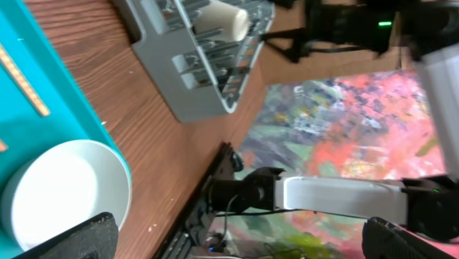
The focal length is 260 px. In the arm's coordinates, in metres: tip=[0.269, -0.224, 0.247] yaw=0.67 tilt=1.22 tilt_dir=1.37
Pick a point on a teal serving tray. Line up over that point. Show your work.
Teal serving tray: at (31, 133)
Going straight down, the gripper lands: left of the image
Gap right in the image ≈ 0.047 m
Gap up in the image ≈ 0.065 m
Image right, in the arm's axes = (cos(yaw), sin(yaw)) = (cos(0.67), sin(0.67)) = (0.784, 0.621)
Image up, in the arm's axes = (-sin(yaw), cos(yaw)) = (-0.621, 0.784)
Move = gap right · image right + gap up · image up = 0.047 · (0.784, 0.621) + 0.065 · (-0.621, 0.784) = (-0.004, 0.080) m
New position = tip + move = (0.269, -0.224) + (-0.004, 0.080) = (0.265, -0.144) m
Distance to move = √((-0.004)² + 0.080²) = 0.080 m
Already lined up (within 0.02 m)? 0.080 ≥ 0.02, so no
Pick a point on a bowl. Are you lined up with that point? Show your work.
Bowl: at (70, 185)
Going straight down, the gripper lands: left of the image
Gap right in the image ≈ 0.091 m
Gap up in the image ≈ 0.013 m
Image right, in the arm's axes = (cos(yaw), sin(yaw)) = (cos(0.67), sin(0.67)) = (0.784, 0.621)
Image up, in the arm's axes = (-sin(yaw), cos(yaw)) = (-0.621, 0.784)
Move = gap right · image right + gap up · image up = 0.091 · (0.784, 0.621) + 0.013 · (-0.621, 0.784) = (0.063, 0.067) m
New position = tip + move = (0.269, -0.224) + (0.063, 0.067) = (0.332, -0.157) m
Distance to move = √(0.063² + 0.067²) = 0.092 m
Lined up (within 0.02 m)? 0.092 ≥ 0.02, so no
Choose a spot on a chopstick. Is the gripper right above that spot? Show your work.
Chopstick: at (24, 86)
Going straight down, the gripper lands: left of the image
Gap right in the image ≈ 0.032 m
Gap up in the image ≈ 0.110 m
Image right, in the arm's axes = (cos(yaw), sin(yaw)) = (cos(0.67), sin(0.67)) = (0.784, 0.621)
Image up, in the arm's axes = (-sin(yaw), cos(yaw)) = (-0.621, 0.784)
Move = gap right · image right + gap up · image up = 0.032 · (0.784, 0.621) + 0.110 · (-0.621, 0.784) = (-0.043, 0.106) m
New position = tip + move = (0.269, -0.224) + (-0.043, 0.106) = (0.226, -0.118) m
Distance to move = √((-0.043)² + 0.106²) = 0.114 m
Lined up (within 0.02 m)? 0.114 ≥ 0.02, so no
